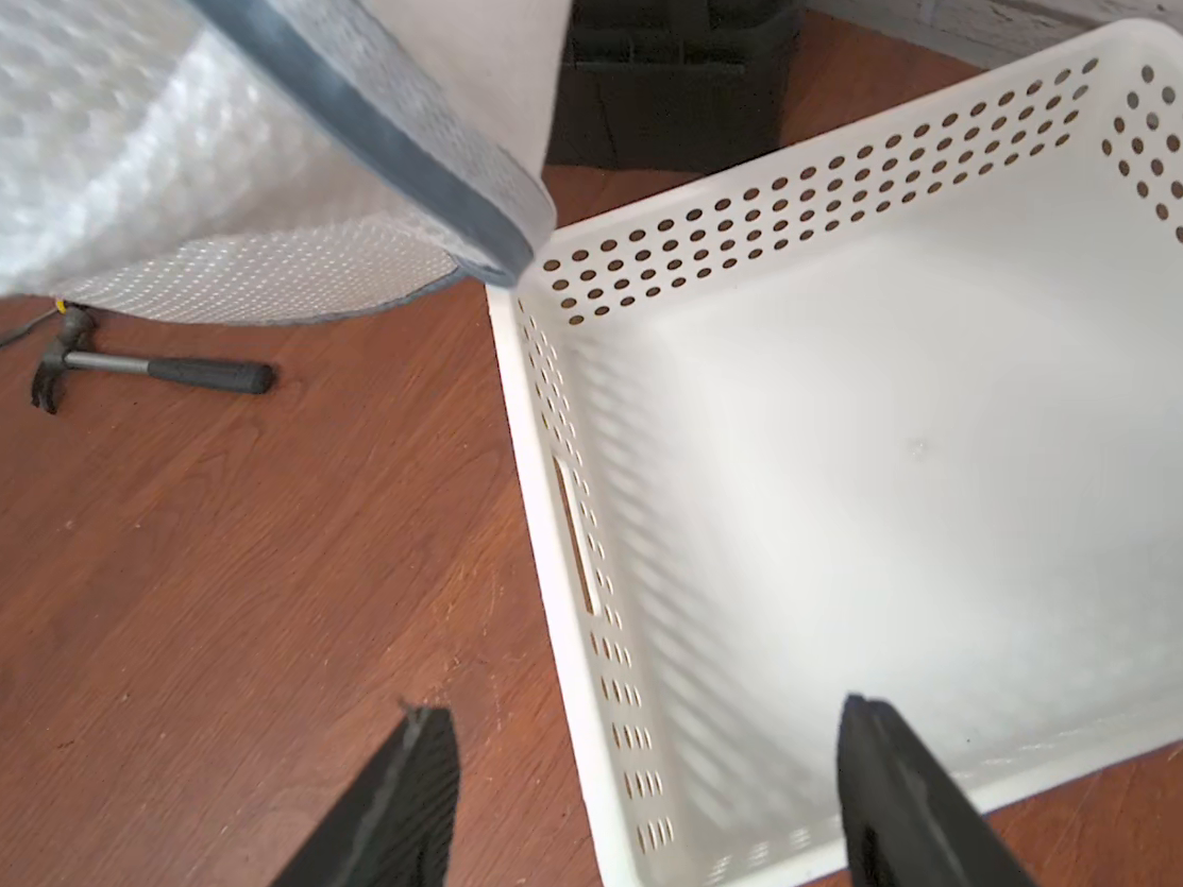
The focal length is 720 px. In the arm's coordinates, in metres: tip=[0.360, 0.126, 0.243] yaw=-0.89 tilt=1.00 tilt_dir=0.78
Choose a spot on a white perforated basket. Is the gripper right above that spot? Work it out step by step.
White perforated basket: pixel (959, 439)
Spot straight below the gripper: (741, 779)
Gap right in the picture: about 0.109 m
Gap up in the picture: about 0.130 m
Picture right, in the arm's axes = (cos(yaw), sin(yaw)) = (cos(-0.89), sin(-0.89)) = (0.629, -0.777)
Picture up, in the arm's axes = (-sin(yaw), cos(yaw)) = (0.777, 0.629)
Move = gap right * picture right + gap up * picture up = 0.109 * (0.629, -0.777) + 0.130 * (0.777, 0.629) = (0.170, -0.003) m
New position = tip + move = (0.360, 0.126) + (0.170, -0.003) = (0.530, 0.123) m
Length of the move = sqrt(0.170^2 + (-0.003)^2) = 0.170 m
Lined up (within 0.02 m)? 0.170 >= 0.02, so no
